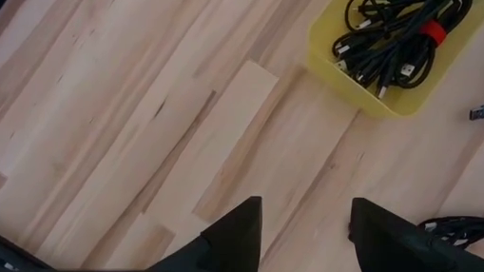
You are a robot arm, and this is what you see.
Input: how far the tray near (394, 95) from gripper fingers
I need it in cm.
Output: approx. 28 centimeters
